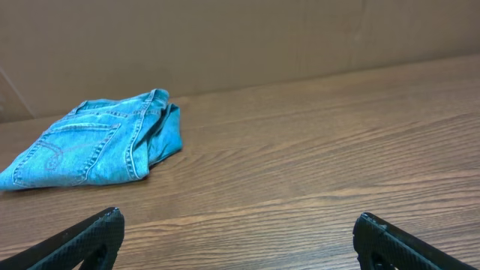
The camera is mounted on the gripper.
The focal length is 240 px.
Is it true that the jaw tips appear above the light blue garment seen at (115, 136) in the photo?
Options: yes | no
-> no
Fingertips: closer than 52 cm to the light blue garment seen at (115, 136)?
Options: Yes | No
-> Yes
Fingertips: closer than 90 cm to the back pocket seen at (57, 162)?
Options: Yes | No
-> Yes
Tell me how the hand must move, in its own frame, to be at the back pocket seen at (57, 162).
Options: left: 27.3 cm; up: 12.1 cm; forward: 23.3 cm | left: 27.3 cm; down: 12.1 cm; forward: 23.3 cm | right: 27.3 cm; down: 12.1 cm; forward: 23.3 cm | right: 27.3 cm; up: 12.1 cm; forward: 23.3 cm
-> left: 27.3 cm; down: 12.1 cm; forward: 23.3 cm
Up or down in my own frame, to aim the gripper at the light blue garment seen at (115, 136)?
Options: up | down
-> down
